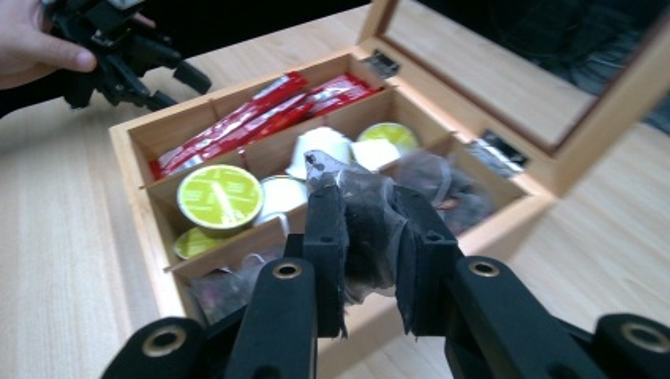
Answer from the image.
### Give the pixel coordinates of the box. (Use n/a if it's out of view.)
(138, 206)

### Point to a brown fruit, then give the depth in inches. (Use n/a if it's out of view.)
n/a

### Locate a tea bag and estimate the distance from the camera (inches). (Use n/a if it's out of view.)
(367, 226), 3.6 inches

